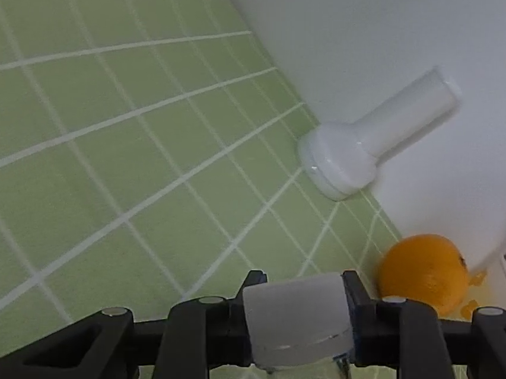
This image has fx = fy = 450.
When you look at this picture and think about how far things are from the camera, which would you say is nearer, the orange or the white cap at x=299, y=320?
white cap
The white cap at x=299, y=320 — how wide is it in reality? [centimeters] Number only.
2.5
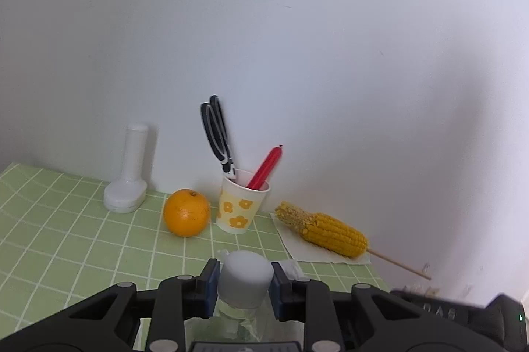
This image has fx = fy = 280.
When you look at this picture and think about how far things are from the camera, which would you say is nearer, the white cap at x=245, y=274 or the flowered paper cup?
white cap
